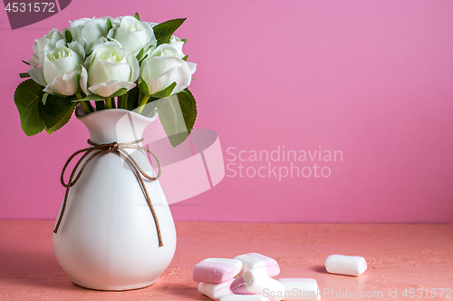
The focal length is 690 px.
Is the camera more than 9.2 inches away from the marshmallow seen at column 216, row 270? (Y/N)
Y.

Measure the straight-line distance from the white marshmallow seen at column 259, row 264 to the spot at pixel column 94, row 66. Answer in a sentence.
Between the white marshmallow seen at column 259, row 264 and the spot at pixel column 94, row 66, the distance is 8.4 inches.

More than 30 inches between the camera and the string tied around vase seen at column 127, row 159? (Y/N)
N.

Compute the depth of the bouquet of white roses seen at column 109, row 73 in camera coordinates. Answer in a sentence.
The bouquet of white roses seen at column 109, row 73 sits 20.1 inches from the camera.

Could you estimate how far the white marshmallow seen at column 259, row 264 is from the camera? Answer in a sentence.
In this image, the depth of the white marshmallow seen at column 259, row 264 is roughly 22.9 inches.

Does the white ceramic vase seen at column 115, row 214 sit beyond the 11 inches mark from the camera? (Y/N)
Y.

